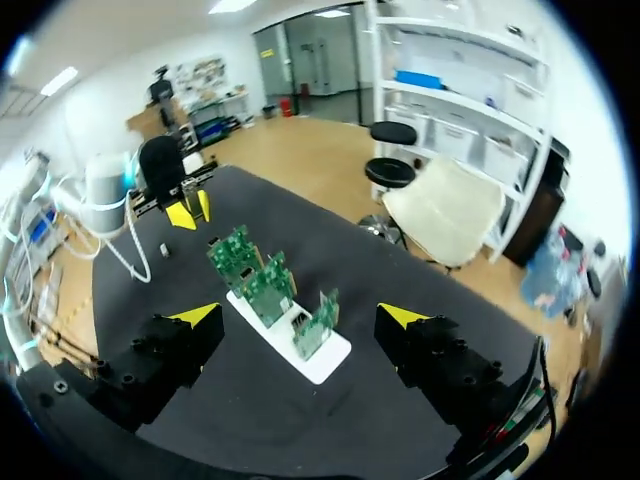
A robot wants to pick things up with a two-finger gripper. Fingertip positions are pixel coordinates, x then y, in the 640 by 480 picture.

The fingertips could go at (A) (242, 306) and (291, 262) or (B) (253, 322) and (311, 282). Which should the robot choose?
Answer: A

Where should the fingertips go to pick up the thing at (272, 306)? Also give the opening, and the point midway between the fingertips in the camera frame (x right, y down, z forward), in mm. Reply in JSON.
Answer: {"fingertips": [[240, 302], [294, 265]], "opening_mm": 79, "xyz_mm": [-45, 59, 239]}

